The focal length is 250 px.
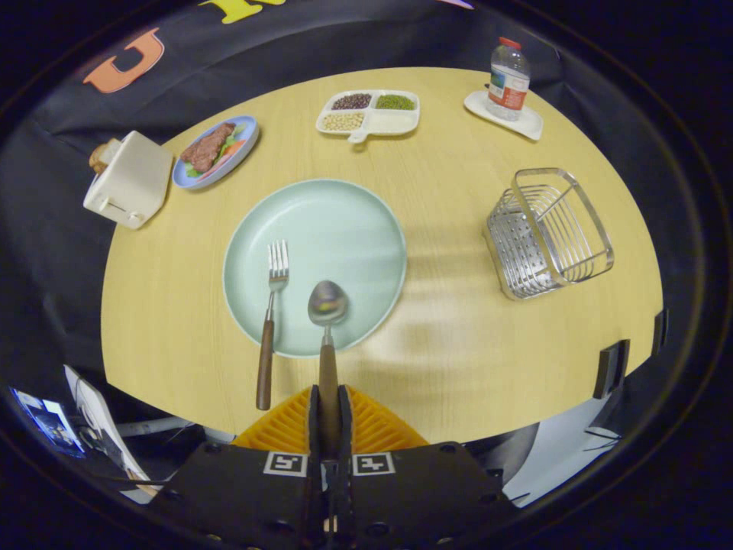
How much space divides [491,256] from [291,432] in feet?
0.792

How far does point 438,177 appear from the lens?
0.267 meters

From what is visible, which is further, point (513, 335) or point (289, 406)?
point (513, 335)

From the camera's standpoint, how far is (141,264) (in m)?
0.307

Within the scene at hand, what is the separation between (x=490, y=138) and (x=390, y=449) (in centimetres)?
41.3

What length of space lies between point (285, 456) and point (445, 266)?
0.730 ft

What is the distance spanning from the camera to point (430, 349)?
21.6 cm

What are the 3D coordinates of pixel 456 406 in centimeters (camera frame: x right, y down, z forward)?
(9.2, 14.4, 19.4)

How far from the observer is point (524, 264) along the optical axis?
0.594ft

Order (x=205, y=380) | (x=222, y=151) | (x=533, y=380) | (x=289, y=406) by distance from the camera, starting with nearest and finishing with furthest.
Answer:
(x=289, y=406)
(x=533, y=380)
(x=205, y=380)
(x=222, y=151)

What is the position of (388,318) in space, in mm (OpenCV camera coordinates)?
(21, 47, 230)

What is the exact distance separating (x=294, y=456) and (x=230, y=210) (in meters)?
0.346

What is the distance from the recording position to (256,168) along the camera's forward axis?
321 millimetres

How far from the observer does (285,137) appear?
335 millimetres

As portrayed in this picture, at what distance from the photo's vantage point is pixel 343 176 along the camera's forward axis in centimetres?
28.7

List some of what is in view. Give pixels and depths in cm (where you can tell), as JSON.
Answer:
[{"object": "steel spoon", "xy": [326, 319], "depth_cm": 21.6}, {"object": "wooden-handled steel fork", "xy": [270, 321], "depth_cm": 21.1}, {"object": "round pale-green plate", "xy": [339, 221], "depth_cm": 25.9}, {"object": "chrome wire cutlery holder", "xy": [549, 232]}, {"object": "clear water bottle", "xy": [508, 80]}, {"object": "cream toaster", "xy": [126, 182]}]

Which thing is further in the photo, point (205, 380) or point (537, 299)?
point (205, 380)

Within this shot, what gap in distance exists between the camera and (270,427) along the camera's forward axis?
8.1 centimetres
